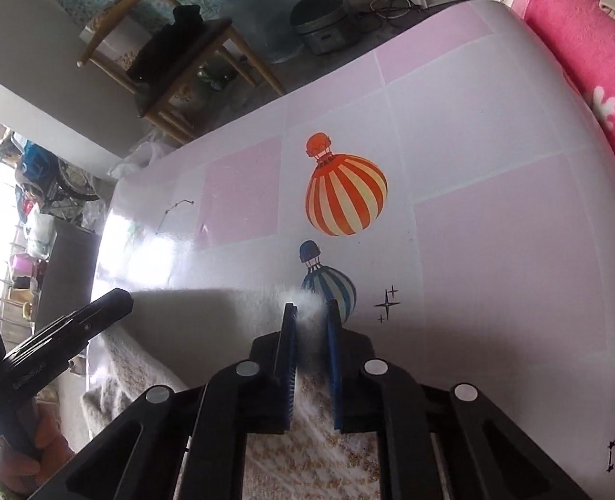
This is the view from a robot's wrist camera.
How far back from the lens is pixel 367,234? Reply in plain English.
Relative to the camera, pixel 367,234 sits at a depth of 17.3 cm.
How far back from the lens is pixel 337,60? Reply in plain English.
Relative to the camera, pixel 337,60 sits at a depth of 96.4 cm.
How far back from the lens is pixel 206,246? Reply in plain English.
Relative to the camera, pixel 206,246 sits at a depth of 24.6 cm.
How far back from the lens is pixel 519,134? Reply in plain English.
Relative to the camera, pixel 519,134 sits at a depth of 11.9 cm.
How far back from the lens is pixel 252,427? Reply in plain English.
Relative to the camera, pixel 252,427 sits at a depth of 7.0 cm.
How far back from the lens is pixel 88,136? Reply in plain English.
Relative to the camera, pixel 88,136 sits at a depth of 100.0 cm.
